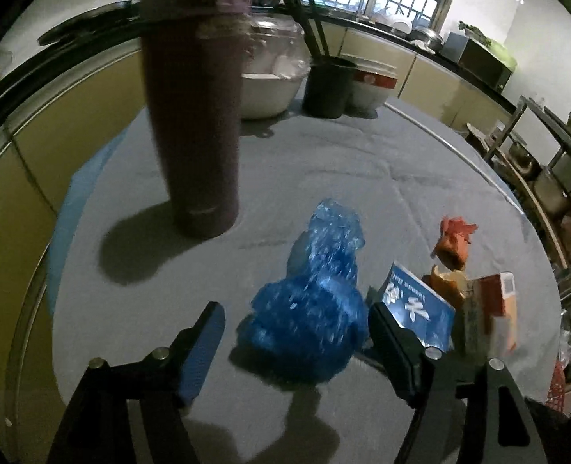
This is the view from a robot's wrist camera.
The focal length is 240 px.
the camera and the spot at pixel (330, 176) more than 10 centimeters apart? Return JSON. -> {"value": true}
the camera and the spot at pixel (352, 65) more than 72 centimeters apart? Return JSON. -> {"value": false}
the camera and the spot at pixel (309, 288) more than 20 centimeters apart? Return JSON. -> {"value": false}
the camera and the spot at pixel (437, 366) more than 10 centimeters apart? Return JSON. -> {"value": false}
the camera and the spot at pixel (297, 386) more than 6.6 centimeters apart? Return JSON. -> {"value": true}
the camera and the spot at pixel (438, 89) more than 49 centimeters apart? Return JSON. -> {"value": true}
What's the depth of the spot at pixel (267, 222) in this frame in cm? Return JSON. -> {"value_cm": 23}
